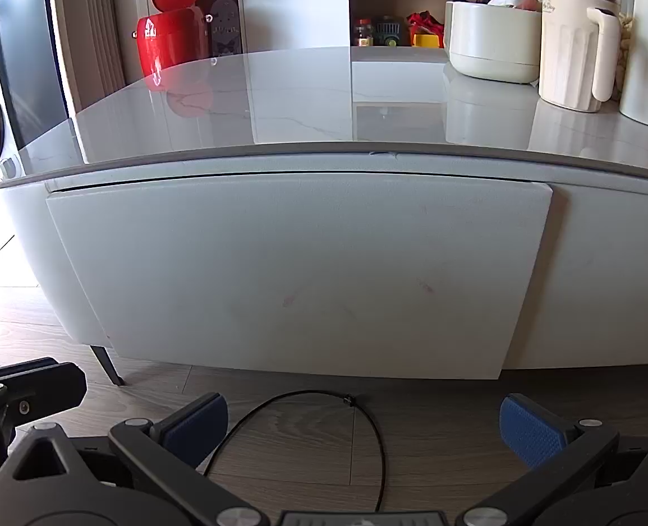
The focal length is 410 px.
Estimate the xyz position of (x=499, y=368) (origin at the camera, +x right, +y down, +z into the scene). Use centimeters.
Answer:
(17.6, 10.5, 38.8)

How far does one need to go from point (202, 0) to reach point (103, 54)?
567 millimetres

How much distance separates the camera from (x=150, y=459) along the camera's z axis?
0.07 metres

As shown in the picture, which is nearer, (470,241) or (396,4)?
(470,241)

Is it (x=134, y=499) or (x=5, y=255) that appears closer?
(x=134, y=499)

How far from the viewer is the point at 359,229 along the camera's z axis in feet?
1.03

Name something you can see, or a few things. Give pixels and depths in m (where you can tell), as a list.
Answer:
- ribbed jug [576,53]: 0.328 m
- red bin [171,31]: 1.193 m
- cream tub [491,41]: 0.423 m
- glossy tabletop [302,102]: 0.387 m
- black cable [349,400]

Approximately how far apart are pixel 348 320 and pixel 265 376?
292mm

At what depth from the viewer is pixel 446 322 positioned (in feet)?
1.18

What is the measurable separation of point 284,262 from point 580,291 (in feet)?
0.87

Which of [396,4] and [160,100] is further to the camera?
[396,4]

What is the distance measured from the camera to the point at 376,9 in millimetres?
1559

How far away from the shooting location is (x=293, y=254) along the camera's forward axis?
1.101 ft

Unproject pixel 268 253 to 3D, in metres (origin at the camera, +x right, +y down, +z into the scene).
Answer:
(-0.045, -0.008, 0.339)

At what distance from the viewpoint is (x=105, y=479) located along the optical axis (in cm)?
7.6

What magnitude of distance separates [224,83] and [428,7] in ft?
4.85

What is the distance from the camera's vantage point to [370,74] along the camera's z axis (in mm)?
486

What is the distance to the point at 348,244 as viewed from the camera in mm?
324
